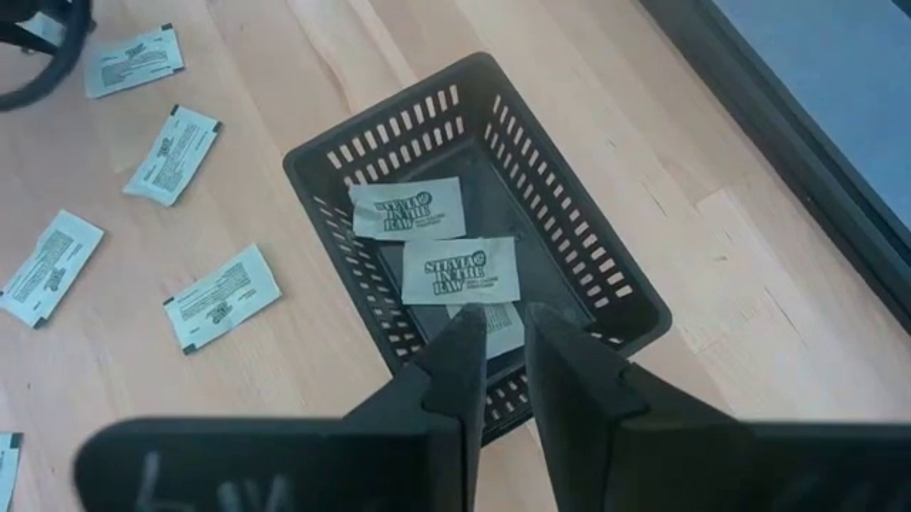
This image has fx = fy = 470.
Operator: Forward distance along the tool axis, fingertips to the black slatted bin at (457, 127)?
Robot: 170 millimeters more.
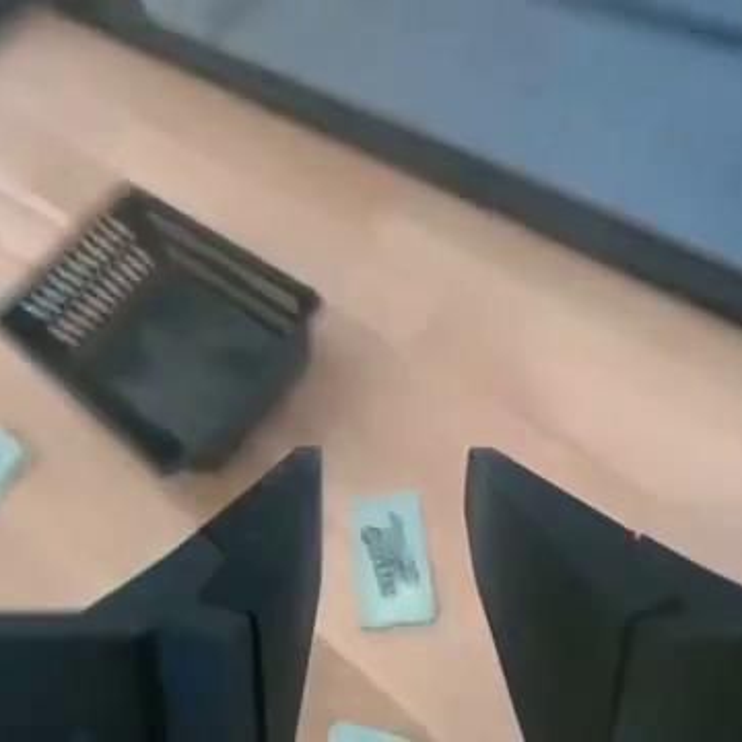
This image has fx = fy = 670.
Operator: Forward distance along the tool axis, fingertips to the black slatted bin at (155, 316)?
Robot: 295 millimeters more.
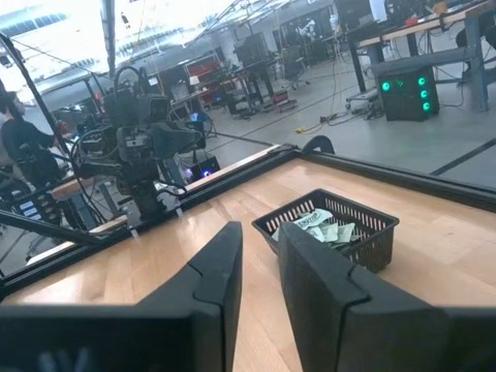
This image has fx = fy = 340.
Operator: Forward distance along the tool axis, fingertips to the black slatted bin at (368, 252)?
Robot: 199 millimeters more.
